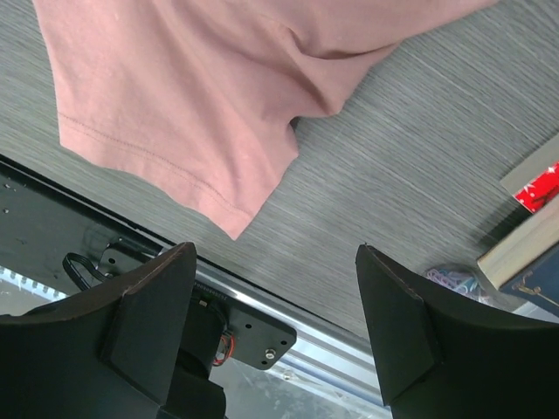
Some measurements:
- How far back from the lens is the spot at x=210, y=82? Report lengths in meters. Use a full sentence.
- From where the picture was taken, the spot at x=210, y=82 is about 0.223 meters away.
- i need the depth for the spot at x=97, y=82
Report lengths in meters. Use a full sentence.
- The spot at x=97, y=82 appears at a camera distance of 0.229 meters.
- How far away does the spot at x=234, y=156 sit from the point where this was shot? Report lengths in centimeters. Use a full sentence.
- Measured from the camera, the spot at x=234, y=156 is 25.0 centimeters away.
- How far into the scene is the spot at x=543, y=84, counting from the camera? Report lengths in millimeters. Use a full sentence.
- The spot at x=543, y=84 appears at a camera distance of 208 millimeters.
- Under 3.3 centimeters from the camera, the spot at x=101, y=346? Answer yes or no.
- No.
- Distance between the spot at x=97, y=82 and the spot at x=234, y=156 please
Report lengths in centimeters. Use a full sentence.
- The vector from the spot at x=97, y=82 to the spot at x=234, y=156 has a length of 10.4 centimeters.
